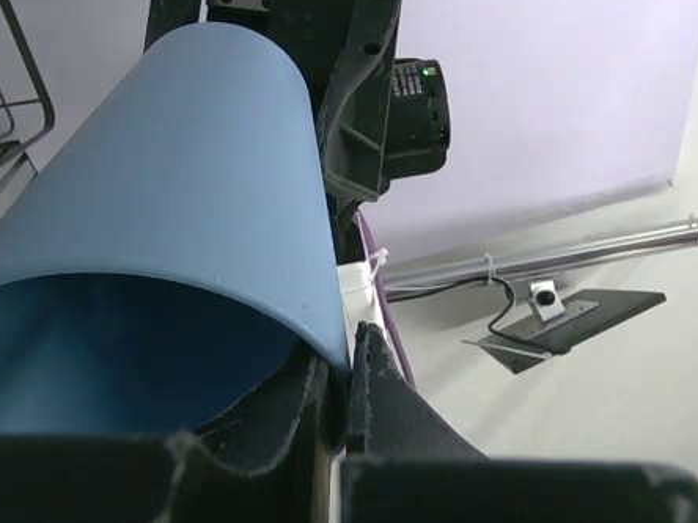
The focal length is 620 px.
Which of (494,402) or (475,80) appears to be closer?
(475,80)

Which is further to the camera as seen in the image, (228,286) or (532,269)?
(532,269)

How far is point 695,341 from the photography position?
1128 mm

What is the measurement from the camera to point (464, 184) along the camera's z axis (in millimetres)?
864

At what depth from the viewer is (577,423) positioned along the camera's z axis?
1209mm

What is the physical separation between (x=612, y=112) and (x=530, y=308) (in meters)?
0.299

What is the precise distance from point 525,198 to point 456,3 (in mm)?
314

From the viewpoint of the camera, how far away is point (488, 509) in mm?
31

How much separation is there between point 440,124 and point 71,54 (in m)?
0.490

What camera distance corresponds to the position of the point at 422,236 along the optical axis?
0.906 metres

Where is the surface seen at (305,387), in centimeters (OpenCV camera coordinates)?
(-0.7, 2.0, 9.9)

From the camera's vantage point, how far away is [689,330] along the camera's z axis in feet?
3.627

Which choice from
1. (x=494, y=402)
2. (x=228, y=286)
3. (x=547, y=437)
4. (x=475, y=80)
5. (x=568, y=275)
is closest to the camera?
(x=228, y=286)

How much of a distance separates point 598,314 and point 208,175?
74.8 centimetres

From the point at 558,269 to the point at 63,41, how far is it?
27.16 inches

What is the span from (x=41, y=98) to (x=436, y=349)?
0.681 metres

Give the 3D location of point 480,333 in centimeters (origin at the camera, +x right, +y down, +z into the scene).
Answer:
(21.6, 11.9, 100.5)

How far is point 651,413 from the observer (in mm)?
1232

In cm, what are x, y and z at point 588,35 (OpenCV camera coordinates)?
(30.2, -28.5, 75.7)

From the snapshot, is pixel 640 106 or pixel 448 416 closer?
pixel 640 106

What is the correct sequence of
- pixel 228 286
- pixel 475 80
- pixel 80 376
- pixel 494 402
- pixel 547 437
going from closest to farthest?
pixel 228 286 → pixel 80 376 → pixel 475 80 → pixel 494 402 → pixel 547 437

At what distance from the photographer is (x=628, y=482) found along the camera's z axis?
0.103 feet

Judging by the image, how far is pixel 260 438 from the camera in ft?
0.256
